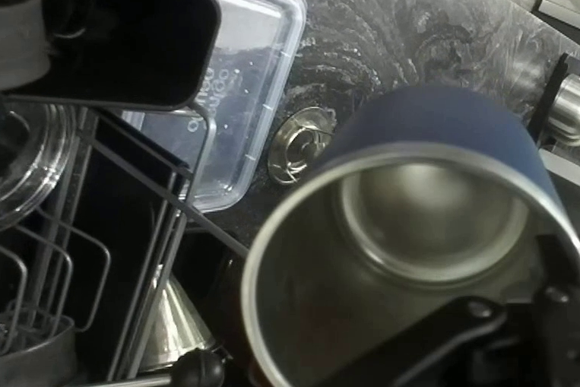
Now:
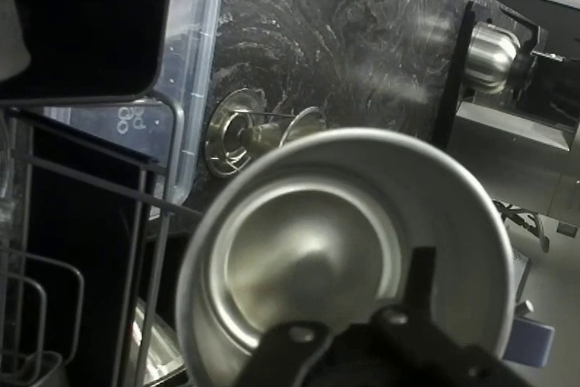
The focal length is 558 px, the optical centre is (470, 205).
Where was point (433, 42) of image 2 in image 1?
[519, 87]
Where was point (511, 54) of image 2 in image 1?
out of view
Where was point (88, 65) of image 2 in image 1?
[137, 74]
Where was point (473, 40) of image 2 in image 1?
[562, 91]
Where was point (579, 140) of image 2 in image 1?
out of view
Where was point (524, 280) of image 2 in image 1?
hidden
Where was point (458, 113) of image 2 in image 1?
[534, 159]
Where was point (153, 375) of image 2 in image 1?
[170, 355]
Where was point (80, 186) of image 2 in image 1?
[124, 176]
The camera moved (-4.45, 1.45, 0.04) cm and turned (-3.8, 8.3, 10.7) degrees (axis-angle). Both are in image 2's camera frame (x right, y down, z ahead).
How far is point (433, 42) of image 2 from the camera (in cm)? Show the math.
Match in image 1: (519, 87)
Lens distortion: small
Without the rotation = (519, 87) rotated by (3.8, -8.3, -10.7) degrees = (412, 48)
Parallax in x = 412 - 433 = -21 px
Pixels from centre = 412 - 470 = -58 px
Depth = (focal length * move right - pixels from centre * move ahead) / parallax = (558 * (-4.45) - (-58) * 0.04) / (-21) = (-2483.1 - (-2.32)) / (-21) = -2480.78 / (-21) = 118.1 cm
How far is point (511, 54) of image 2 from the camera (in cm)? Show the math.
Match in image 1: out of view, so can't triangulate
Depth ≈ 138.8 cm
